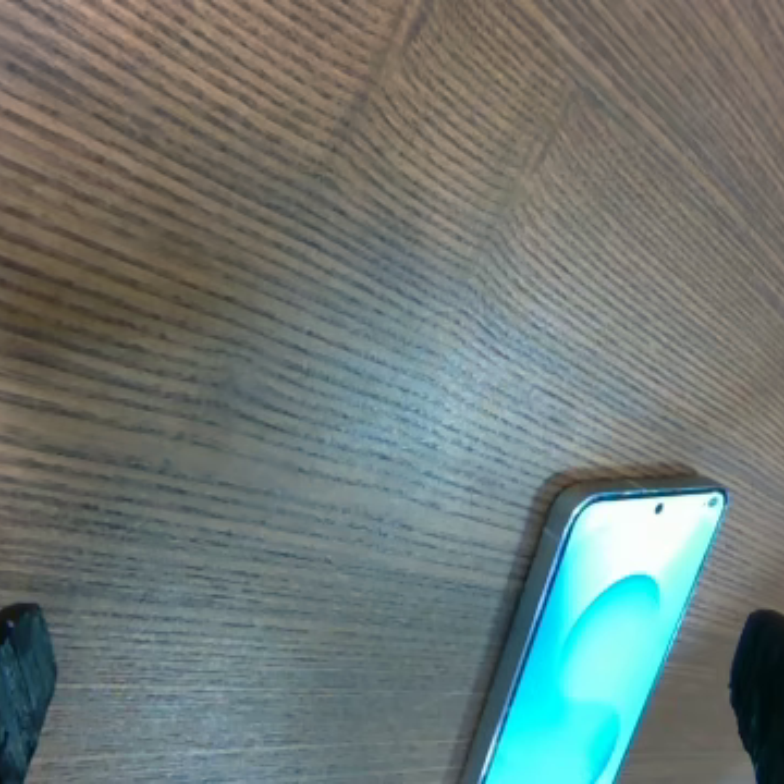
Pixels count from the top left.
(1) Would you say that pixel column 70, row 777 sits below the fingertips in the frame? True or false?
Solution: True.
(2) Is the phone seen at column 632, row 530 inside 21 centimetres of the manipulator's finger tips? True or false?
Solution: True.
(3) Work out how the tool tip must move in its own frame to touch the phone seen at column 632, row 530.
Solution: Right: 6.0 centimetres; down: 4.1 centimetres; forward: 7.9 centimetres.
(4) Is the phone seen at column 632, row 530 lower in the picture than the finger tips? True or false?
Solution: False.
